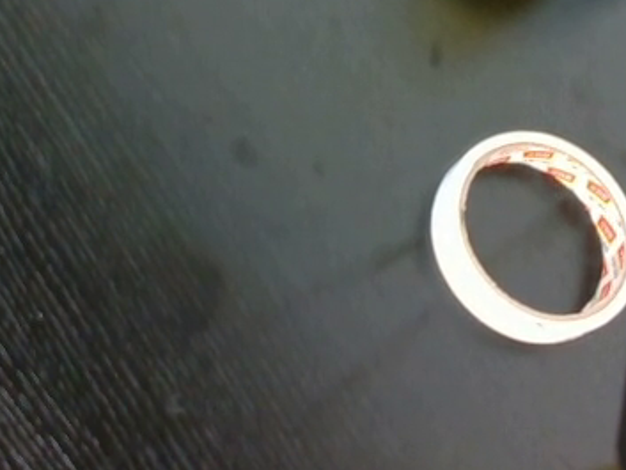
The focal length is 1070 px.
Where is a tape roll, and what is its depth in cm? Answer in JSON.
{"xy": [538, 151], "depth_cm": 48.8}
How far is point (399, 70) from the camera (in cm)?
49.7
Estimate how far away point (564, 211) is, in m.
0.49
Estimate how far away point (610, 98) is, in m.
0.53
